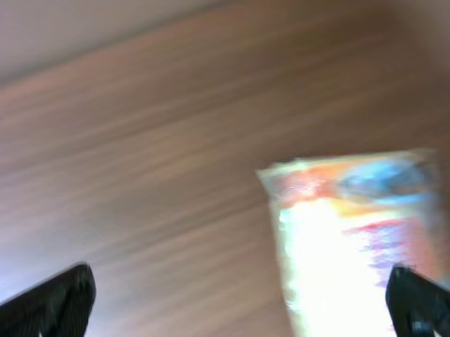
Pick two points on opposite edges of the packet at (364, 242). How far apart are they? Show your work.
Real size ≈ 16.3 cm
Edges: (278, 261), (448, 225)
Apparent size = √((448 − 278)² + (261 − 225)²) = 174 px
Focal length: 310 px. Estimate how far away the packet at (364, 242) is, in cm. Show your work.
Depth = focal length × real size / apparent size = 310 × 16.3 / 174 = 29.0 cm
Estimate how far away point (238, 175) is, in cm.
30.6
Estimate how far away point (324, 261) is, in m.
0.276
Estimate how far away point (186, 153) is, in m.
0.316
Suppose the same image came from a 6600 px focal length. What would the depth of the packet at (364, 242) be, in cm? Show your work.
Depth = focal length × real size / apparent size = 6600 × 16.3 / 174 = 618.3 cm
